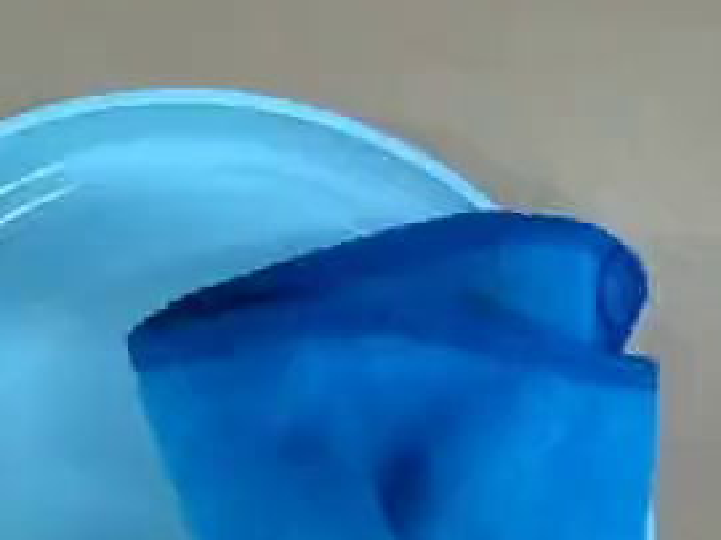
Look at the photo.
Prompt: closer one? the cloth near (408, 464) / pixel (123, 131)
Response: Pretty sure it's the cloth near (408, 464).

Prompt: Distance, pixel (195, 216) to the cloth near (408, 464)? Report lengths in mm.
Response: It's about 110 millimetres.

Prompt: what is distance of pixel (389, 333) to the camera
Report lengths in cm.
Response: Its depth is about 14.0 centimetres.

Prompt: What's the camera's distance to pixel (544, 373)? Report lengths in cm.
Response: It's 14.1 centimetres away.

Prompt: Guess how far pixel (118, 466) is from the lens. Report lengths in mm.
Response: Close to 237 millimetres.

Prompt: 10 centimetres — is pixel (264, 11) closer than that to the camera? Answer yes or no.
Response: no

